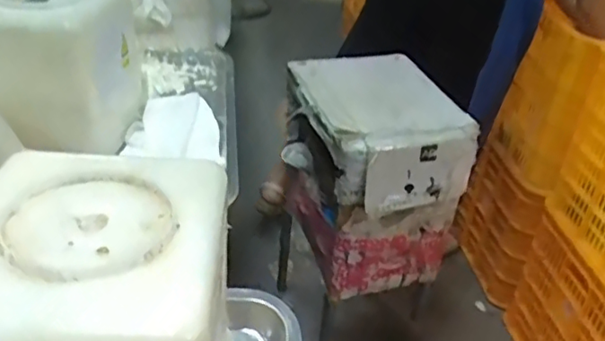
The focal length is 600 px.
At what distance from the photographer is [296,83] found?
1.186m

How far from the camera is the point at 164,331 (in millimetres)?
250

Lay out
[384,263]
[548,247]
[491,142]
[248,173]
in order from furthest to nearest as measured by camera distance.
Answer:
[248,173]
[491,142]
[548,247]
[384,263]

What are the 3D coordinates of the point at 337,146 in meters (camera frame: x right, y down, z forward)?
(0.057, -0.039, 1.002)

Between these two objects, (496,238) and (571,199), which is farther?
(496,238)

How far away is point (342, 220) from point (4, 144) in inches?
25.21

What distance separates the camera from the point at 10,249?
27.5 cm

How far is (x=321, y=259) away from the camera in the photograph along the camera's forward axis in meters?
1.179

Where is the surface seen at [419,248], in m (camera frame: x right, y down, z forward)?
(0.225, 0.149, 1.159)

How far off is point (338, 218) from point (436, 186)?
0.182 m

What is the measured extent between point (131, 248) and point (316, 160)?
3.286 feet

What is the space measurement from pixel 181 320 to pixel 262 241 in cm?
141.6

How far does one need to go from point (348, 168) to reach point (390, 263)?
0.843 ft

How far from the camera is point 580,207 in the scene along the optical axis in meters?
1.179

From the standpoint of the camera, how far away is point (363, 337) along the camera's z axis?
4.739 feet

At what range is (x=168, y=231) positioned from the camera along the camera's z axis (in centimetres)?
29.8

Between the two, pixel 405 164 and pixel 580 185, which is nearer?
pixel 405 164

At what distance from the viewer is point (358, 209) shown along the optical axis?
40.92 inches

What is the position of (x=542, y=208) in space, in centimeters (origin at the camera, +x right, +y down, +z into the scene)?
(52.8, 8.4, 132.8)

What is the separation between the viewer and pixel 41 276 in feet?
0.866

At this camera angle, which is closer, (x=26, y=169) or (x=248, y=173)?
(x=26, y=169)

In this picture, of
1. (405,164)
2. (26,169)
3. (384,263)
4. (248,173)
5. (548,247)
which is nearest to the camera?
(26,169)

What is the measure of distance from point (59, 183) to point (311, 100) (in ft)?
2.690
